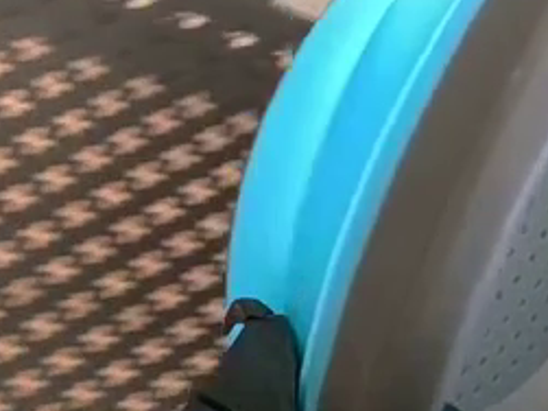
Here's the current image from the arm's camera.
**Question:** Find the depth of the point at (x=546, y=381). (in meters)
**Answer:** The point at (x=546, y=381) sits about 0.175 meters away.

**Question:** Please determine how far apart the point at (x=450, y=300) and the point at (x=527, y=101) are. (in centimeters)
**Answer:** It comes to 1.8 centimeters.

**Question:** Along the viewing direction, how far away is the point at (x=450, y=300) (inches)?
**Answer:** 2.4 inches, roughly.

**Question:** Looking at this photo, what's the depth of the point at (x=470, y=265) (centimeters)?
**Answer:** Its depth is about 6.1 centimeters.

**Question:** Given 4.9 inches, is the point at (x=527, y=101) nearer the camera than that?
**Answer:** yes

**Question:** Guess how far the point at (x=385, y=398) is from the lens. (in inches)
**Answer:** 2.4 inches, roughly.

